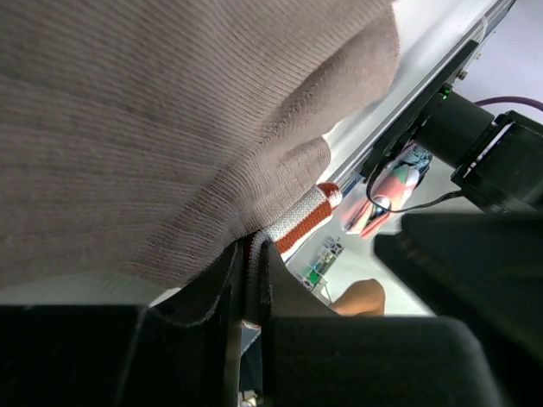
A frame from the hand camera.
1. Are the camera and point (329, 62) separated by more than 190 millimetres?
No.
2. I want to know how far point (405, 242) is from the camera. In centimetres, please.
Around 14.0 centimetres.
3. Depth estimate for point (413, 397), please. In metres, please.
Around 0.029 metres.
